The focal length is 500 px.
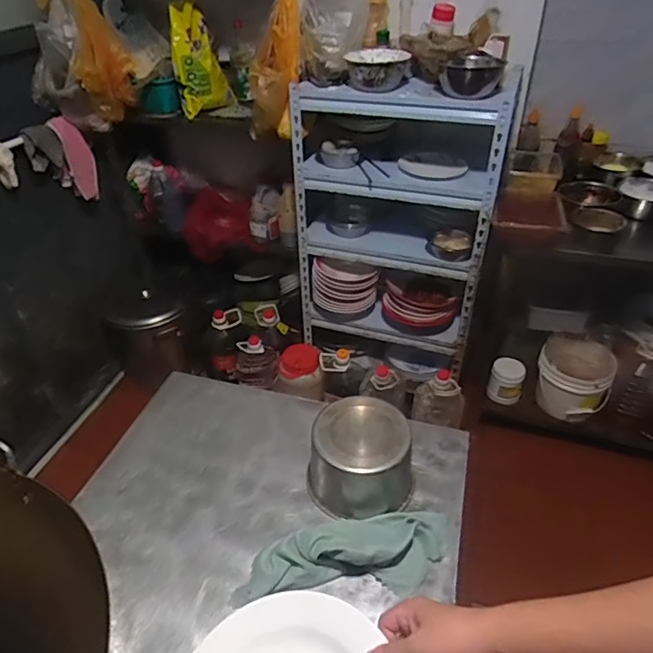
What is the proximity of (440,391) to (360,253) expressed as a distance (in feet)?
1.791

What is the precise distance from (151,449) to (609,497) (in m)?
1.754

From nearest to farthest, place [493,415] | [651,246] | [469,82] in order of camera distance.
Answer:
[469,82] < [651,246] < [493,415]

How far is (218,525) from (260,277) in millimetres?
1630

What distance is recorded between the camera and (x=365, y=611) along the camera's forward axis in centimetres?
65.5

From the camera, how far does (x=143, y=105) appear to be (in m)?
1.722

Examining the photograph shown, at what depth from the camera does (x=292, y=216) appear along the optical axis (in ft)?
6.266

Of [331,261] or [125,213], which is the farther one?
[125,213]

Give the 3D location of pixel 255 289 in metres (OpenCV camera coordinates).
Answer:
(-0.335, -0.172, 2.336)

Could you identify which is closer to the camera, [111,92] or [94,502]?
[94,502]

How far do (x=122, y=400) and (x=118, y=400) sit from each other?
0.066 ft

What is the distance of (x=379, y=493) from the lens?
76.9 centimetres

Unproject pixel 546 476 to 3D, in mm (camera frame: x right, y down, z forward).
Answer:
(840, 573, 1894)

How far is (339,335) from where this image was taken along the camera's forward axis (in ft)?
6.353

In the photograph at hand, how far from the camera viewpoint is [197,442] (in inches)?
34.97

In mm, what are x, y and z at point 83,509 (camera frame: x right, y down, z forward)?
(-383, 289, 782)

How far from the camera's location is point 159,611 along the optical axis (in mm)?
657

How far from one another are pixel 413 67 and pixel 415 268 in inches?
23.16

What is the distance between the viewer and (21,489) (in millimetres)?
609

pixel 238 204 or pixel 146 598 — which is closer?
pixel 146 598

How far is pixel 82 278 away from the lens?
6.248ft

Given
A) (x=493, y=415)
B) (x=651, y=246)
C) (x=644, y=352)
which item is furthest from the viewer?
(x=493, y=415)

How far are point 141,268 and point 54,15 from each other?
3.108 feet
